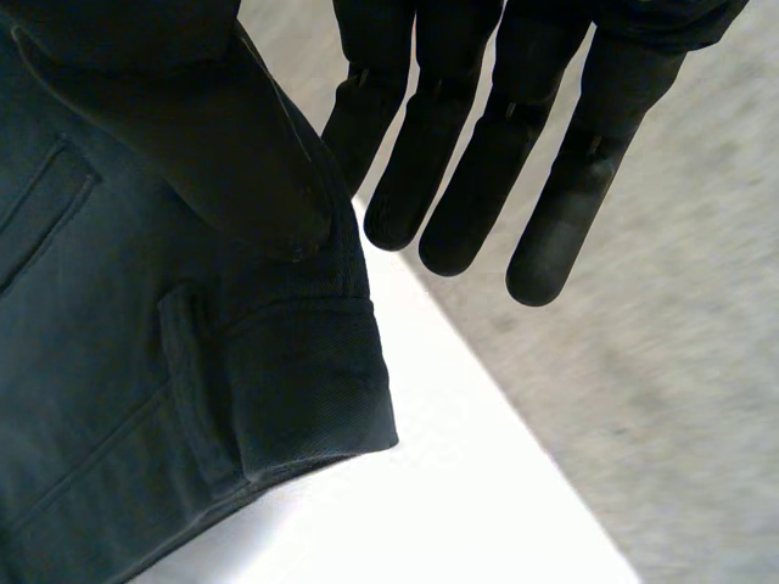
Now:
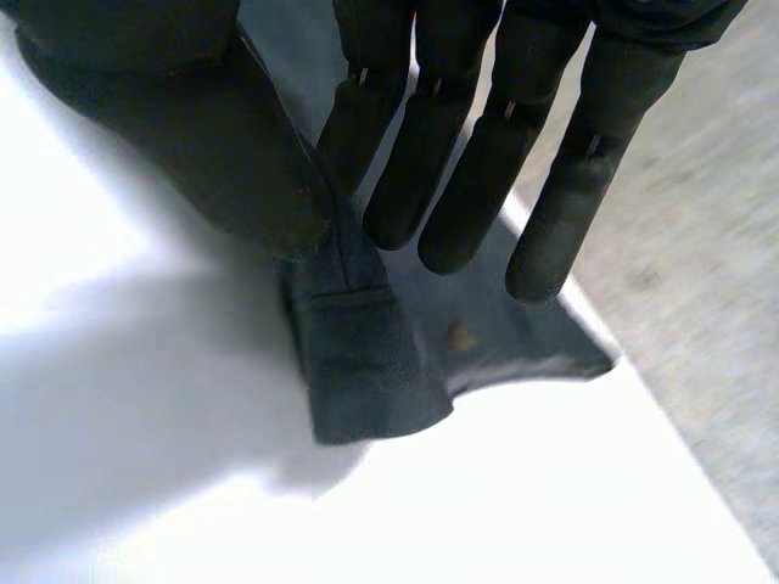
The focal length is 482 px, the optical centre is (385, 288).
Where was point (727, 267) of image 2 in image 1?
[562, 311]
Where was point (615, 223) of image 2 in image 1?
[478, 277]
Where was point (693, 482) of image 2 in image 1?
[547, 488]
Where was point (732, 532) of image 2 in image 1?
[581, 523]
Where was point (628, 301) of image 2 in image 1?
[495, 341]
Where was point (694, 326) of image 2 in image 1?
[544, 359]
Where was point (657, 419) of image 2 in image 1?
[519, 439]
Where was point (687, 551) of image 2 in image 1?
[516, 551]
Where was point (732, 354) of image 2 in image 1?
[573, 380]
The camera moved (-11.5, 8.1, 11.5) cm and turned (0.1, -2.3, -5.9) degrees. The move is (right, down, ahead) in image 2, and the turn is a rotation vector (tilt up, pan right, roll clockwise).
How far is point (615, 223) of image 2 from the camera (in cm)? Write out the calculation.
Match in image 1: (478, 277)
Lens distortion: small
Corrected for the turn = (478, 277) rotated by (-0.1, 2.3, 5.9) degrees = (499, 288)
Disparity in x = 499 - 615 = -116 px
Pixels from centre = 499 - 385 = 114 px
Depth = (focal length × move right - pixels from centre × move ahead) / disparity = (482 × (-11.5) - 114 × 11.5) / (-116) = (-5543 - 1311) / (-116) = -6854 / (-116) = 59.1 cm
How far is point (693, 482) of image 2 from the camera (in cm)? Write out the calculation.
Match in image 1: (547, 488)
Lens distortion: small
Corrected for the turn = (547, 488) rotated by (-0.1, 2.3, 5.9) degrees = (547, 509)
Disparity in x = 547 - 693 = -146 px
Pixels from centre = 547 - 385 = 162 px
Depth = (focal length × move right - pixels from centre × move ahead) / disparity = (482 × (-11.5) - 162 × 11.5) / (-146) = (-5543 - 1863) / (-146) = -7406 / (-146) = 50.7 cm
